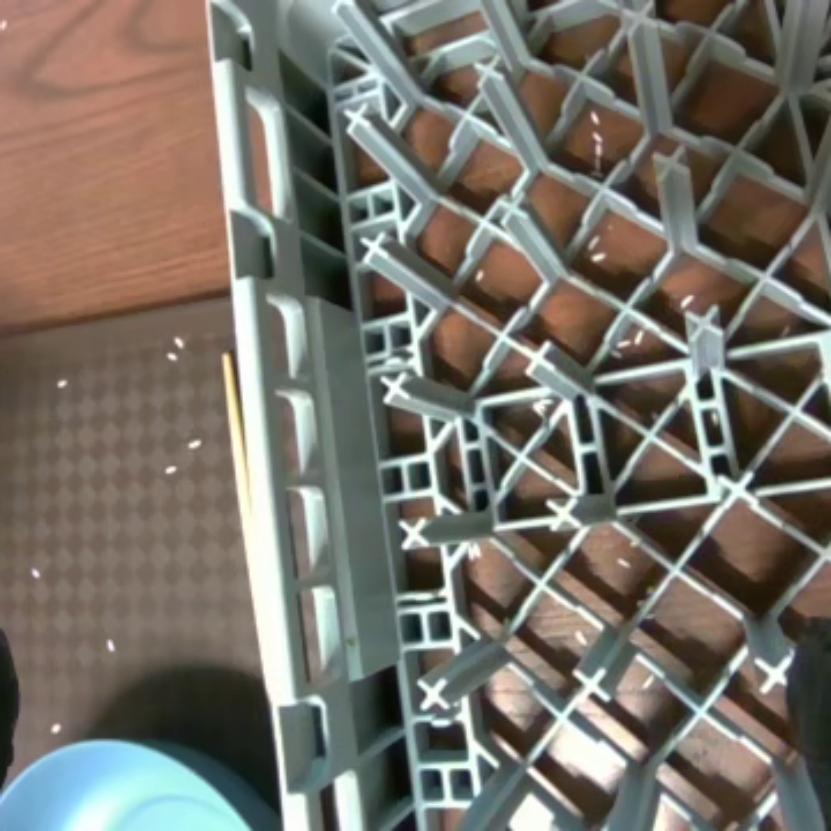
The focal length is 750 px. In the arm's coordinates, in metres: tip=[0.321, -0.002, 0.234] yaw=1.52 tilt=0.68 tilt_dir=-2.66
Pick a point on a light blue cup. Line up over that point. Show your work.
Light blue cup: pixel (109, 785)
Spot straight below the gripper: (627, 570)
Gap right in the image ~ -0.258 m
Gap up in the image ~ -0.116 m
Image right, in the arm's axes = (cos(yaw), sin(yaw)) = (cos(1.52), sin(1.52)) = (0.051, 0.999)
Image up, in the arm's axes = (-sin(yaw), cos(yaw)) = (-0.999, 0.051)
Move = gap right * image right + gap up * image up = -0.258 * (0.051, 0.999) + (-0.116) * (-0.999, 0.051) = (0.103, -0.264) m
Target = tip + move = (0.321, -0.002) + (0.103, -0.264) = (0.424, -0.266) m
Distance to move = sqrt(0.103**2 + (-0.264)**2) = 0.283 m
Lined up before the move (within 0.02 m)? 0.283 >= 0.02, so no
